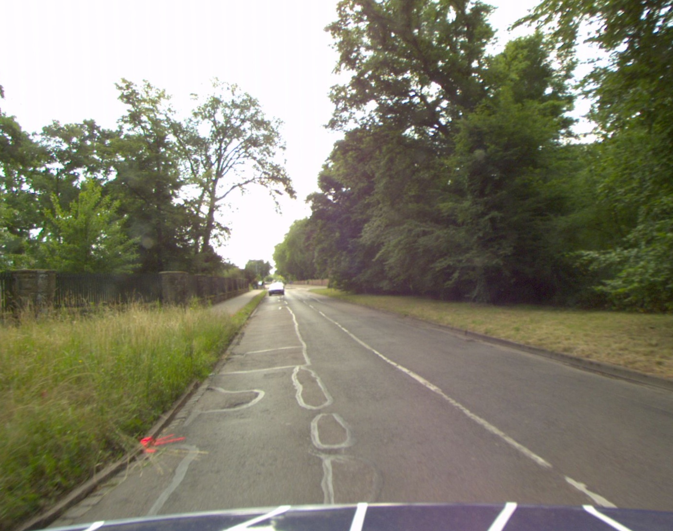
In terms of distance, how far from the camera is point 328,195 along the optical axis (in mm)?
37556

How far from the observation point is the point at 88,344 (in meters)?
7.24

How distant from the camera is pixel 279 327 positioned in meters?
16.2

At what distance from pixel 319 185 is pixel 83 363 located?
115ft

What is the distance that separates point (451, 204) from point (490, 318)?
7.53m

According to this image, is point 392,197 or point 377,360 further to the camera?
point 392,197

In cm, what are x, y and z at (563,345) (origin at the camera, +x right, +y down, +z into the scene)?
(504, 176, 932)

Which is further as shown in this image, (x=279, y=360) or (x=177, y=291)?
(x=177, y=291)

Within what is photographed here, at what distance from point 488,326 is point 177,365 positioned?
30.6 ft

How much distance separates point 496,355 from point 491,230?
7504mm

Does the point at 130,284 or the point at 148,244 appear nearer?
the point at 130,284

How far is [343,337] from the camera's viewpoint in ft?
41.0

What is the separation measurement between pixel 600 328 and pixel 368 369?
6.80 meters

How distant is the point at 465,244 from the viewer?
1858 centimetres

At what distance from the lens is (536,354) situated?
30.0ft

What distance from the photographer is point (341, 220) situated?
3595 cm

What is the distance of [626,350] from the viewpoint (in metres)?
8.00

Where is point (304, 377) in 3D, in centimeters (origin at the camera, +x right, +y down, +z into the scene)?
(-53, 199, 774)

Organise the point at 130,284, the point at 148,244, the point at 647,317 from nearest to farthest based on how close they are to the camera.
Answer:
the point at 647,317
the point at 130,284
the point at 148,244

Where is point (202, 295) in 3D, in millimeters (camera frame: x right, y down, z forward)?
(-7981, 1845, 27191)

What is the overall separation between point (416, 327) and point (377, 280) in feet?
58.9

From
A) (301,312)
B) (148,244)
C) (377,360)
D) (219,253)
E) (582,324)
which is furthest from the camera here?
(219,253)

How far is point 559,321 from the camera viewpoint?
42.3ft
